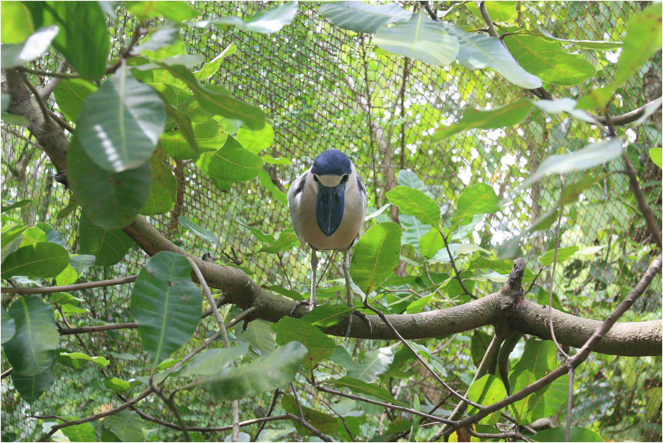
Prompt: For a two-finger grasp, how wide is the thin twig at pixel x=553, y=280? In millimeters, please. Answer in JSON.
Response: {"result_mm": 6}

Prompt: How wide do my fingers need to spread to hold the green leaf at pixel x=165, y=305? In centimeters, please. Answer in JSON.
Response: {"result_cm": 9}

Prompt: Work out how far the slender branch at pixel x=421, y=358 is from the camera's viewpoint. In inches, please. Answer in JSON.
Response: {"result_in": 42}

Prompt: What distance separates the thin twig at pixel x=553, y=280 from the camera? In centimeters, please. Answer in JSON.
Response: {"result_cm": 105}

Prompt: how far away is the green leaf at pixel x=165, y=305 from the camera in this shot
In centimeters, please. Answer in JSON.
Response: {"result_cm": 80}

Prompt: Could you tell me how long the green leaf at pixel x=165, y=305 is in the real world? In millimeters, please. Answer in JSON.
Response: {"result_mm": 151}

